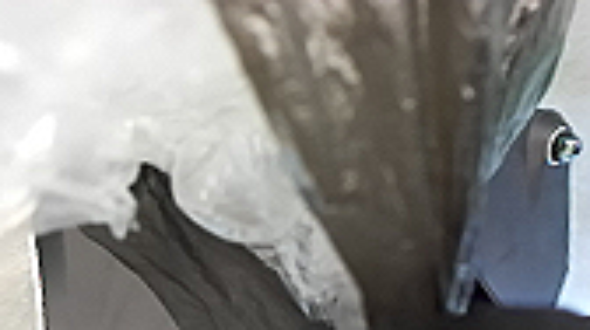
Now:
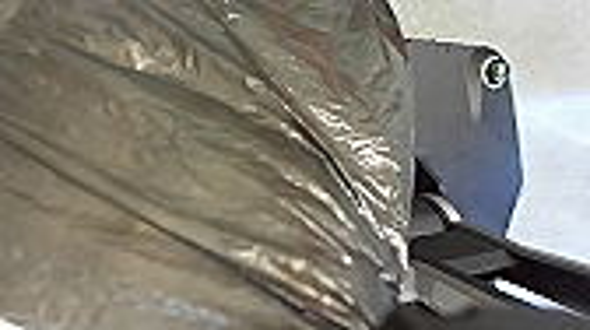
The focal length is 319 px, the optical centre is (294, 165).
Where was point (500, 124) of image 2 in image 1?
[554, 208]
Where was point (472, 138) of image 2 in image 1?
[524, 229]
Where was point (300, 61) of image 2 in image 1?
out of view
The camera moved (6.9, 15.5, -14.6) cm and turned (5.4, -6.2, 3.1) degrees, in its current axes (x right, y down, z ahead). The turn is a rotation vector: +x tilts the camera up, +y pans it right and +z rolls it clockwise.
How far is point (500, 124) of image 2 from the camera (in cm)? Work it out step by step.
Match in image 1: (554, 208)
Lens distortion: small
Corrected for the turn = (554, 208) rotated by (-5.4, 6.2, -3.1) degrees = (626, 228)
Shift in x = 626 - 500 = 126 px
Pixels from centre = 626 - 294 = 332 px
Depth = (focal length · move right - pixels from centre · move ahead) / shift = (319 · 6.9 - 332 · (-14.6)) / 126 = (2201.1 - (-4847.2)) / 126 = 7048.3 / 126 = 55.9 cm
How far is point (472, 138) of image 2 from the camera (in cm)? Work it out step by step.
Match in image 1: (524, 229)
Lens distortion: small
Corrected for the turn = (524, 229) rotated by (-5.4, 6.2, -3.1) degrees = (592, 253)
Shift in x = 592 - 472 = 120 px
Pixels from centre = 592 - 294 = 298 px
Depth = (focal length · move right - pixels from centre · move ahead) / shift = (319 · 6.9 - 298 · (-14.6)) / 120 = (2201.1 - (-4350.8)) / 120 = 6551.9 / 120 = 54.6 cm
